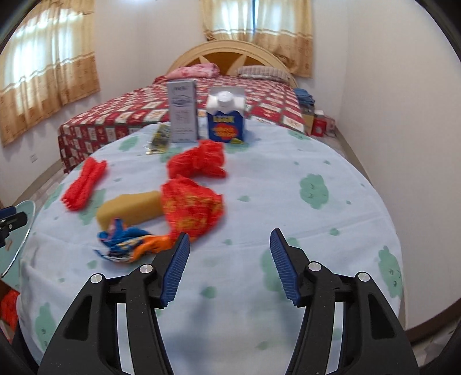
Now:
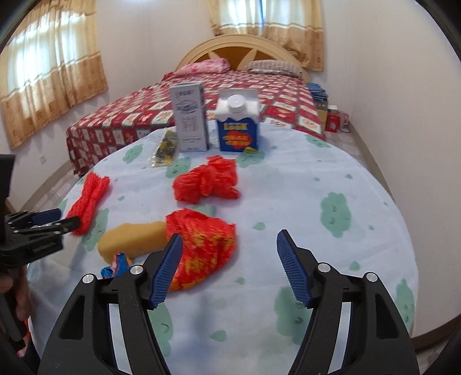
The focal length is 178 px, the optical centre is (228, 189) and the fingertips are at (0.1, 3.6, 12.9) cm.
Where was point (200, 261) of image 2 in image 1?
[191, 220]
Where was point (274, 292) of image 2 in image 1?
[260, 253]
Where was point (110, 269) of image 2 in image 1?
[107, 233]
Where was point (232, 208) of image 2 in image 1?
[219, 185]
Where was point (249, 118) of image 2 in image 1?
[236, 111]
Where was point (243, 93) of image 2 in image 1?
[232, 90]
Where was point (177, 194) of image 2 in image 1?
[171, 172]
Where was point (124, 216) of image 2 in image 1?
[120, 192]
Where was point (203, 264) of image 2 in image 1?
[194, 223]
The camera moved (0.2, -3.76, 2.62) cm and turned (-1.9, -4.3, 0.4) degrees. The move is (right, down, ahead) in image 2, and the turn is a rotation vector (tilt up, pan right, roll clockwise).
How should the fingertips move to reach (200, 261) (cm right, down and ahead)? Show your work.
Same point in image 1: (191, 220)
Lens distortion: too large to triangulate
Depth by eye ≈ 14.4 cm
Right of the camera ≈ -2.4 cm
Down from the camera ≈ 6.2 cm
Offset = (right, down, depth) - fingertips = (-2.4, 6.2, 14.4) - (0.1, 3.6, 12.9) = (-2.5, 2.6, 1.5) cm
Between the fingers? no
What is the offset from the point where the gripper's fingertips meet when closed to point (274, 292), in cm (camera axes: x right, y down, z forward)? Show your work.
Same point in image 1: (260, 253)
Lens distortion: too large to triangulate
Depth by eye ≈ 13.6 cm
Right of the camera ≈ 4.1 cm
Down from the camera ≈ 9.2 cm
Offset = (right, down, depth) - fingertips = (4.1, 9.2, 13.6) - (0.1, 3.6, 12.9) = (4.0, 5.6, 0.7) cm
Between the fingers? no
